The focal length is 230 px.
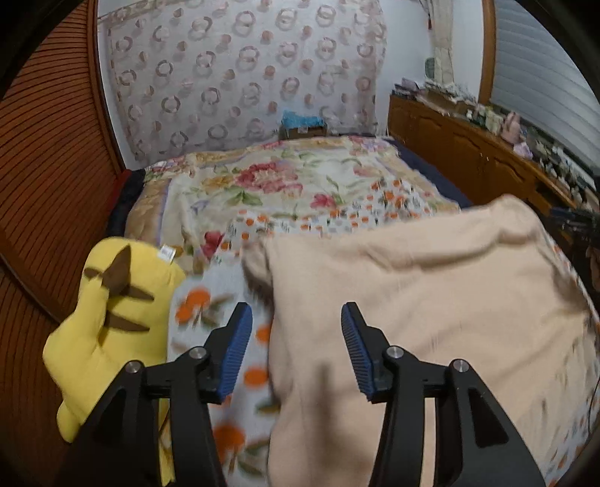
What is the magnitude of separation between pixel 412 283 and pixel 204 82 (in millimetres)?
1886

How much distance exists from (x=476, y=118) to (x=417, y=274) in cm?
189.2

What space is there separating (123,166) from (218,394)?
116.2 centimetres

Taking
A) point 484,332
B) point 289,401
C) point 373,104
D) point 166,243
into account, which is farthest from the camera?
point 373,104

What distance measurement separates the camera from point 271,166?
1010 millimetres

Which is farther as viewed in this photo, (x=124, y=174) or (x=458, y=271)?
(x=124, y=174)

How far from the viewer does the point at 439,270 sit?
0.225 metres

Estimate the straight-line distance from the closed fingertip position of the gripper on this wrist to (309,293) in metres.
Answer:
0.070

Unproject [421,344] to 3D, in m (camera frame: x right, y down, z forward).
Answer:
(0.109, 0.084, 0.170)

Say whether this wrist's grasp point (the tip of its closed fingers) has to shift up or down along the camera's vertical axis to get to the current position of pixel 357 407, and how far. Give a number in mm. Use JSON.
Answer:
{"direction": "down", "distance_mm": 80}

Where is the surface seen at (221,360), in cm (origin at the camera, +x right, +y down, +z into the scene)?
(-2.8, 4.1, 7.4)

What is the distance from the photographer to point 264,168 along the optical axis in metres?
1.000

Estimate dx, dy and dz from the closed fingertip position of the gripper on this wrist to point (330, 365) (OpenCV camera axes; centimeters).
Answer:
(2.4, 5.3, 2.7)

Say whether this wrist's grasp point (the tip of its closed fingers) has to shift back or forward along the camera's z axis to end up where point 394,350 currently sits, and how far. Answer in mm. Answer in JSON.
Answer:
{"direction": "back", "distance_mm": 55}

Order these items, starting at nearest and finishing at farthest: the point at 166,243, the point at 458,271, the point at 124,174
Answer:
the point at 458,271
the point at 166,243
the point at 124,174

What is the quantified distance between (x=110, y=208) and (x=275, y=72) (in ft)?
5.049

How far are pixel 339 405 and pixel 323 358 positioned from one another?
1.55 inches

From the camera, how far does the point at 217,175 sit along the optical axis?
0.967m

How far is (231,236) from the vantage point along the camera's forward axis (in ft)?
1.874

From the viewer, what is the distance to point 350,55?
4.494 ft

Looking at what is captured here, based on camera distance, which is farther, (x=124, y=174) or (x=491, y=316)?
(x=124, y=174)

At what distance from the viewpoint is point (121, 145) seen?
1.381m

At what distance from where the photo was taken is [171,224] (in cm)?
67.8

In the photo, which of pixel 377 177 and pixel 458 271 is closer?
pixel 458 271

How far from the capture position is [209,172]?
983 millimetres

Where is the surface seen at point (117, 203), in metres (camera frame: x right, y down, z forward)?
(-0.710, -0.179, 0.689)

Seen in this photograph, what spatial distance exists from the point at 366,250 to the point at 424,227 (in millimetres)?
103
